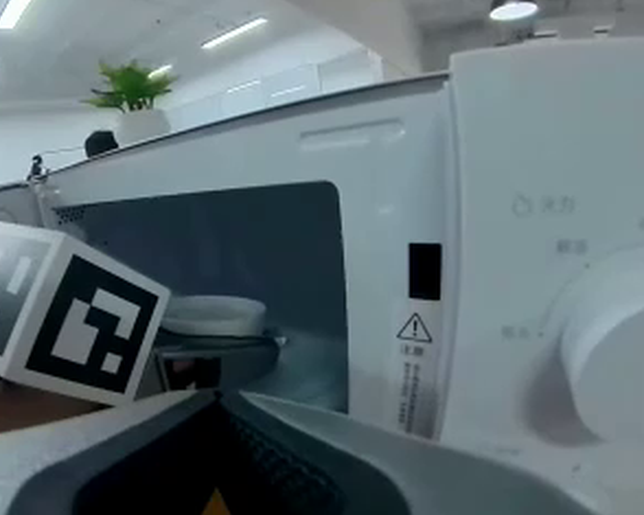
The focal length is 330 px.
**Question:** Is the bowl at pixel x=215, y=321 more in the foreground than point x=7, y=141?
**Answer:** Yes.

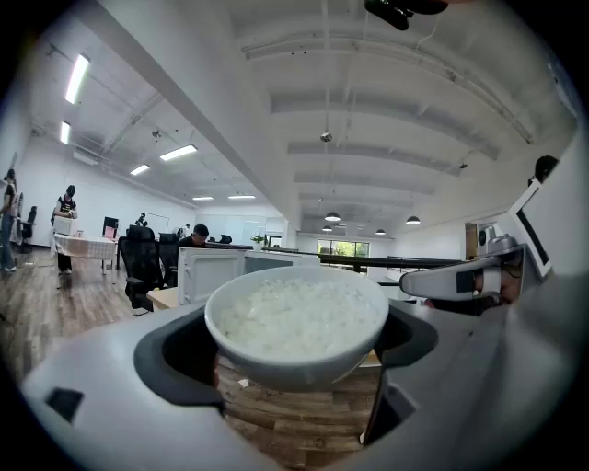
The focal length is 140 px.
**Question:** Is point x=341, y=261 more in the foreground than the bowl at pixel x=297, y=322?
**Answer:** No.

